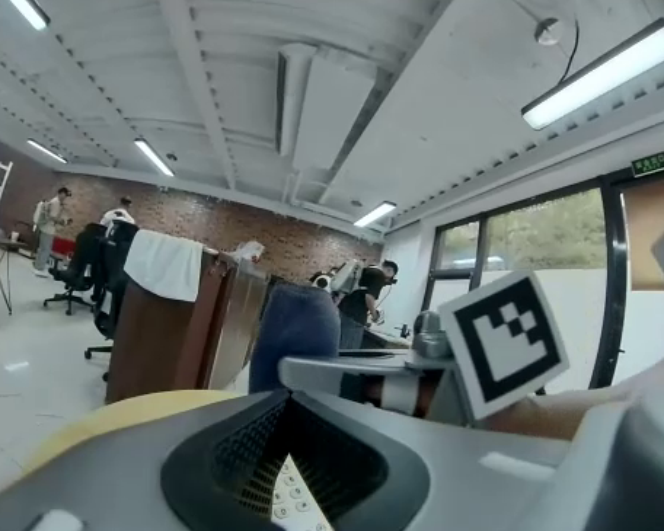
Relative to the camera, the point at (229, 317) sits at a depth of 107 centimetres.
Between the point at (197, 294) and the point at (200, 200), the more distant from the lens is the point at (200, 200).
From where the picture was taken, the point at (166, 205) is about 364 centimetres away.
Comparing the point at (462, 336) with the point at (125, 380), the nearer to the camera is the point at (462, 336).
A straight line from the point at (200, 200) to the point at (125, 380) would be 416 centimetres long.
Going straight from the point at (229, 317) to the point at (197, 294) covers 39 centimetres.
